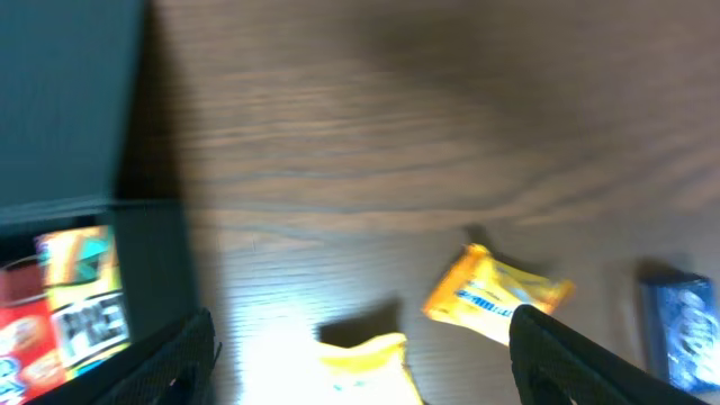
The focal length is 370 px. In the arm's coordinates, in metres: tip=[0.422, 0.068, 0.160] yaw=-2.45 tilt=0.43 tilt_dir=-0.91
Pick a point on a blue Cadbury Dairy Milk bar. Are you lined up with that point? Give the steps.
Blue Cadbury Dairy Milk bar: pixel (678, 297)
Going straight down, the gripper lands at: (354, 249)
Gap right in the image: about 0.222 m
Gap up in the image: about -0.030 m
Image right, in the arm's axes = (cos(yaw), sin(yaw)) = (cos(-2.45), sin(-2.45)) = (-0.770, -0.638)
Image up, in the arm's axes = (-sin(yaw), cos(yaw)) = (0.638, -0.770)
Move = gap right * image right + gap up * image up = 0.222 * (-0.770, -0.638) + (-0.030) * (0.638, -0.770) = (-0.190, -0.119) m
Target = tip + move = (0.422, 0.068) + (-0.190, -0.119) = (0.232, -0.051) m
Distance to move = sqrt((-0.190)^2 + (-0.119)^2) = 0.224 m
Lined up (within 0.02 m)? 0.224 >= 0.02, so no
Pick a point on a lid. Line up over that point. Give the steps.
Lid: pixel (71, 38)
Going straight down, the gripper lands at: (354, 249)
Gap right in the image: about -0.180 m
Gap up in the image: about 0.136 m
Image right, in the arm's axes = (cos(yaw), sin(yaw)) = (cos(-2.45), sin(-2.45)) = (-0.770, -0.638)
Image up, in the arm's axes = (-sin(yaw), cos(yaw)) = (0.638, -0.770)
Move = gap right * image right + gap up * image up = -0.180 * (-0.770, -0.638) + 0.136 * (0.638, -0.770) = (0.225, 0.010) m
Target = tip + move = (0.422, 0.068) + (0.225, 0.010) = (0.647, 0.078) m
Distance to move = sqrt(0.225^2 + 0.010^2) = 0.225 m
Lined up to begin with (within 0.02 m)? 0.225 >= 0.02, so no
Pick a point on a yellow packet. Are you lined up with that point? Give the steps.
Yellow packet: pixel (484, 288)
Going straight down, the gripper lands at: (354, 249)
Gap right in the image: about 0.086 m
Gap up in the image: about -0.023 m
Image right, in the arm's axes = (cos(yaw), sin(yaw)) = (cos(-2.45), sin(-2.45)) = (-0.770, -0.638)
Image up, in the arm's axes = (-sin(yaw), cos(yaw)) = (0.638, -0.770)
Move = gap right * image right + gap up * image up = 0.086 * (-0.770, -0.638) + (-0.023) * (0.638, -0.770) = (-0.081, -0.037) m
Target = tip + move = (0.422, 0.068) + (-0.081, -0.037) = (0.341, 0.031) m
Distance to move = sqrt((-0.081)^2 + (-0.037)^2) = 0.089 m
Lined up (within 0.02 m)? 0.089 >= 0.02, so no
